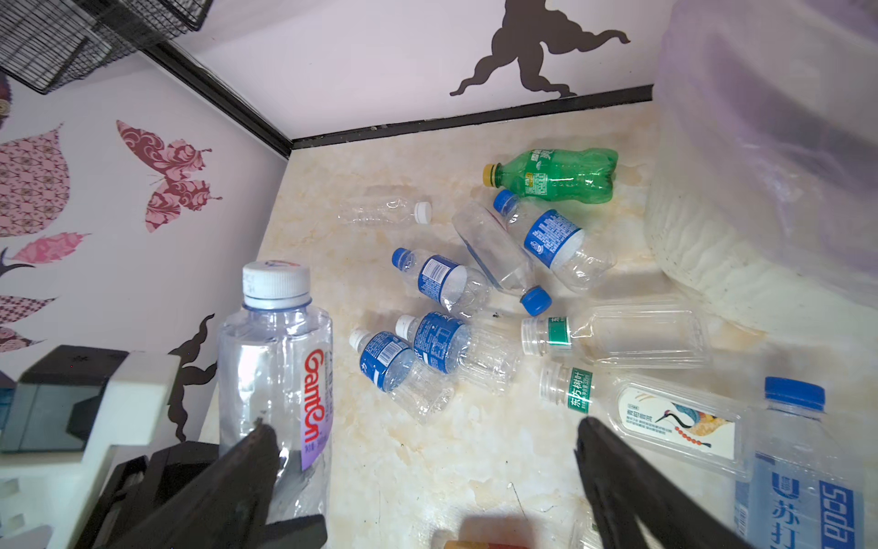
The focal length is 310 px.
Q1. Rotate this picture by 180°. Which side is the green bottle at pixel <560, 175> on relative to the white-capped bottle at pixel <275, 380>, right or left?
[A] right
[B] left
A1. [B]

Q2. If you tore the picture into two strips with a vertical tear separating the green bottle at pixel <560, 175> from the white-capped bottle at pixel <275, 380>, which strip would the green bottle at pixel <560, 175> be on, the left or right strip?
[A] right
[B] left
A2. [A]

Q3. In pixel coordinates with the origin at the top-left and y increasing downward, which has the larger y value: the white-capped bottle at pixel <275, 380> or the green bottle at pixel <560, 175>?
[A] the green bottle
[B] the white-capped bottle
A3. [B]

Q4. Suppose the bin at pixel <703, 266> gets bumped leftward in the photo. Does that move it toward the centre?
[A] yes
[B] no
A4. [A]

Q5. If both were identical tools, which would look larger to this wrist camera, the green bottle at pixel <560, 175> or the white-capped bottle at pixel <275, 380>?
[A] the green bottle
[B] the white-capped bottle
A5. [B]

